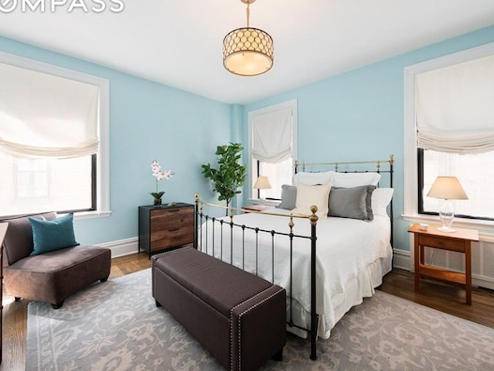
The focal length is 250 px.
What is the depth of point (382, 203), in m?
3.08
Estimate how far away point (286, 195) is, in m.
3.50
